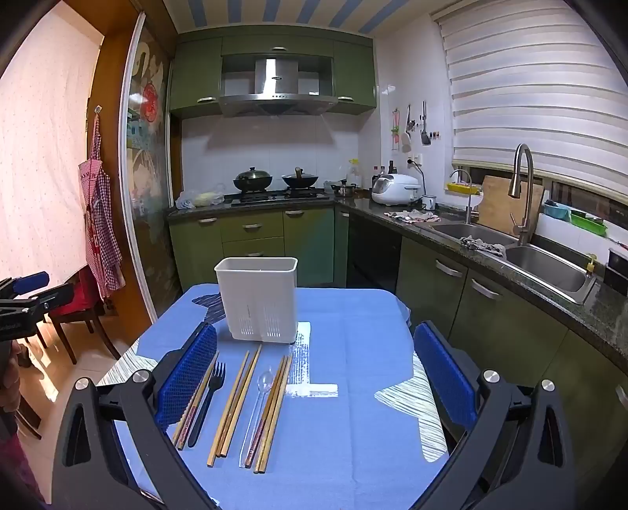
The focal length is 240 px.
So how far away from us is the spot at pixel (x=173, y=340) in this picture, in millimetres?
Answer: About 437 millimetres from the camera.
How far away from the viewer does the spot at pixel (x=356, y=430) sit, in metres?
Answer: I'd estimate 0.265 metres.
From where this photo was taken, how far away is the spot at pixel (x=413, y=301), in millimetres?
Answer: About 996 millimetres.
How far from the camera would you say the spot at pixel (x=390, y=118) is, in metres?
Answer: Estimated at 1.764 metres.
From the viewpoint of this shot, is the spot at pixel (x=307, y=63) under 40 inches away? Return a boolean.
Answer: False
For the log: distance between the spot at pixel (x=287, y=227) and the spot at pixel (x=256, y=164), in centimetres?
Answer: It comes to 76.6 centimetres.
